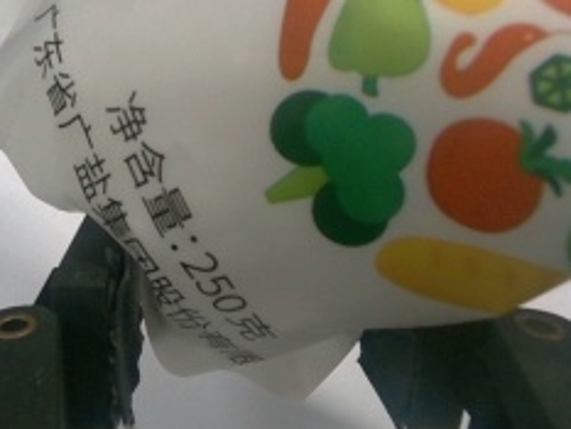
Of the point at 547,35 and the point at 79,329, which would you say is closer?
the point at 547,35

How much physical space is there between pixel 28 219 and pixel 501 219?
0.172m

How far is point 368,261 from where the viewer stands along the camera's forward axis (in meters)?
0.067

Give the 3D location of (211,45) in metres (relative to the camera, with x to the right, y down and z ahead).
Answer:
(-0.008, -0.019, 0.060)

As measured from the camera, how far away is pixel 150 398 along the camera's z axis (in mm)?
146

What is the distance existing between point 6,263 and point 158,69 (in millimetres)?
138

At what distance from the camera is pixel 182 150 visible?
0.065 metres

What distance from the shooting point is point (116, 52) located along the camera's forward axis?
0.209 ft

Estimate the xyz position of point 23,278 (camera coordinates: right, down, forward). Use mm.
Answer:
(-87, 21, 166)

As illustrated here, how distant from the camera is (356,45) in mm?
56

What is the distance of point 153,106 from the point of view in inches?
2.53

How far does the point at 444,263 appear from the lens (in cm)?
6.5

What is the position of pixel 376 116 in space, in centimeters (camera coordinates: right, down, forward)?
(0.9, -1.0, 5.8)

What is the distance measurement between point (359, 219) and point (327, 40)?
0.021m

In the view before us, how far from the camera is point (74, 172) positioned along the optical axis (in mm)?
72

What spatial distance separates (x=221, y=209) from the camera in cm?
6.8
